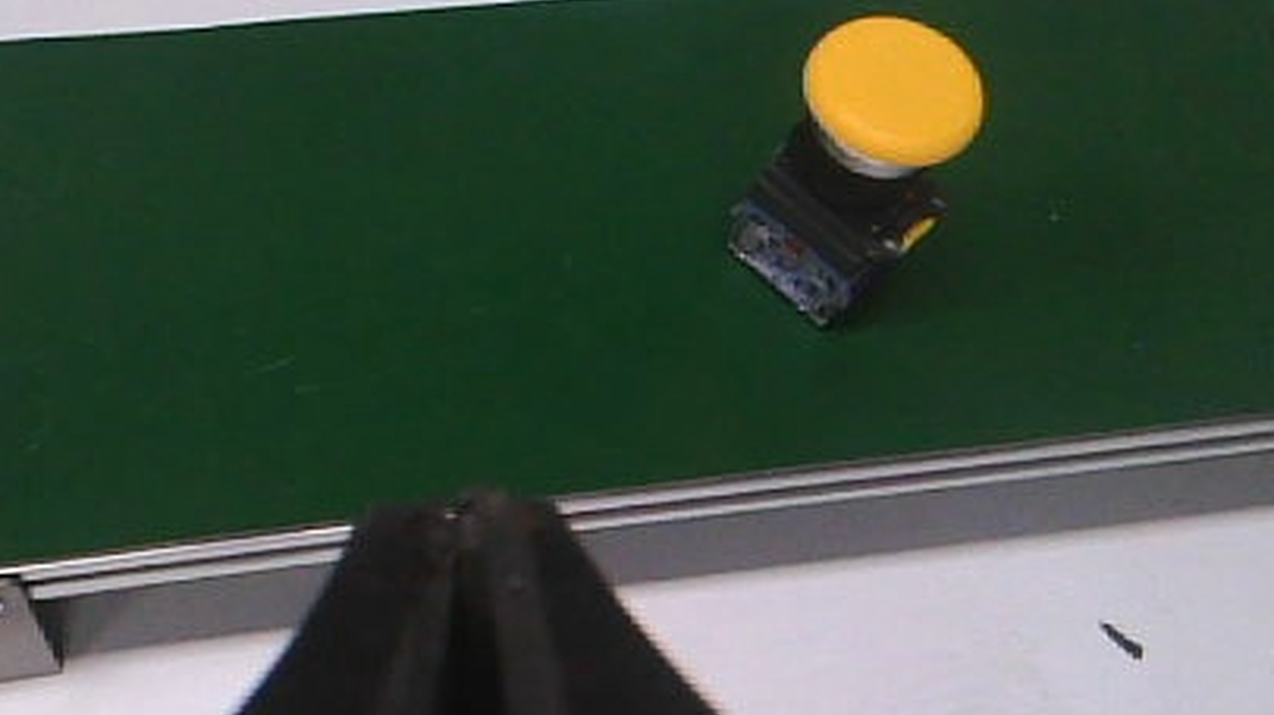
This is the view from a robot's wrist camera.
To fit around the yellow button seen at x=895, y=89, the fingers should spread 1.4 inches.
